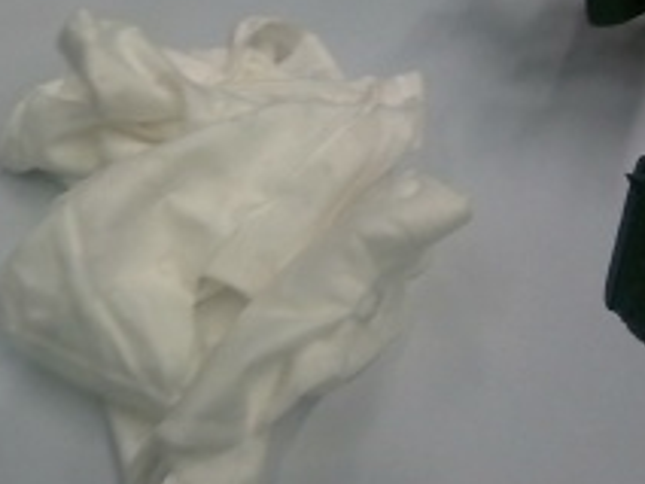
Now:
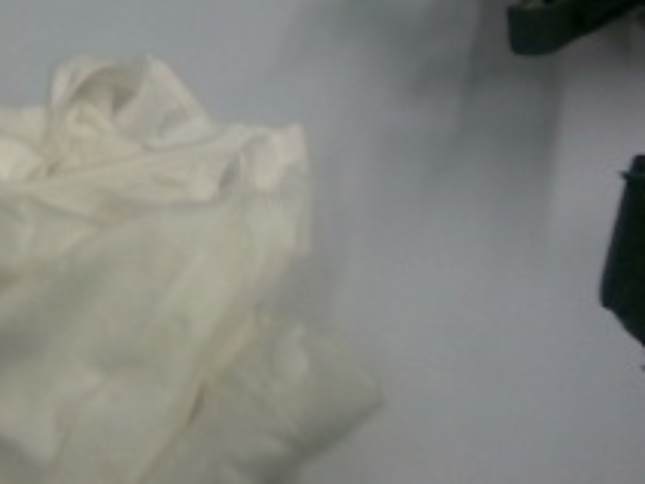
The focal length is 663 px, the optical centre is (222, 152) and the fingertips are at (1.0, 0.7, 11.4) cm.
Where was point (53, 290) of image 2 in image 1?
[238, 132]
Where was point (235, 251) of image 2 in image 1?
[366, 131]
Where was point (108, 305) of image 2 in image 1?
[273, 151]
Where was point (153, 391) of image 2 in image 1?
[302, 209]
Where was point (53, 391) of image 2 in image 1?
[230, 199]
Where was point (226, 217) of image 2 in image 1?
[361, 113]
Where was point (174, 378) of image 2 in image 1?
[319, 203]
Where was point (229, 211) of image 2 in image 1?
[364, 110]
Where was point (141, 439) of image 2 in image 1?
[291, 238]
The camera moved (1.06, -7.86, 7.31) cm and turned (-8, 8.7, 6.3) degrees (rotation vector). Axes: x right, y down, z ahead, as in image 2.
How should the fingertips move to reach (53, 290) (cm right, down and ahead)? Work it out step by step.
In image 1: (238, 132)
Lens distortion: small
Without the rotation = (238, 132) rotated by (8, -8.7, -6.3) degrees = (129, 42)
Disparity in y = 42 - 290 = -248 px
Pixels from centre = 42 - 152 = -110 px
Depth = (focal length · move down - pixels from centre · move ahead) / disparity = (663 · (-7.86) - (-110) · 7.31) / (-248) = (-5211.18 - (-804.1)) / (-248) = -4407.08 / (-248) = 17.8 cm
Right of the camera = (x - centre x) · depth / focal length = (53 - 222) · 17.8 / 663 = -4.5 cm
Down from the camera = (y - centre y) · depth / focal length = (290 - 152) · 17.8 / 663 = 3.7 cm
From the fingertips = (right, down, depth) - fingertips = (-4.5, 3.7, 17.8) - (1.0, 0.7, 11.4) = (-5.5, 3.0, 6.4) cm
If I closed now, would that point be between the fingertips? no
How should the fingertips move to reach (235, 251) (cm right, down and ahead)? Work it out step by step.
In image 1: (366, 131)
Lens distortion: small
Without the rotation = (366, 131) rotated by (8, -8.7, -6.3) degrees = (256, 29)
Disparity in y = 29 - 251 = -222 px
Pixels from centre = 29 - 152 = -123 px
Depth = (focal length · move down - pixels from centre · move ahead) / disparity = (663 · (-7.86) - (-123) · 7.31) / (-222) = (-5211.18 - (-899.13)) / (-222) = -4312.05 / (-222) = 19.4 cm
Right of the camera = (x - centre x) · depth / focal length = (235 - 222) · 19.4 / 663 = 0.4 cm
Down from the camera = (y - centre y) · depth / focal length = (251 - 152) · 19.4 / 663 = 2.9 cm
From the fingertips = (right, down, depth) - fingertips = (0.4, 2.9, 19.4) - (1.0, 0.7, 11.4) = (-0.6, 2.2, 8.0) cm
If I closed now, would that point be between the fingertips? no
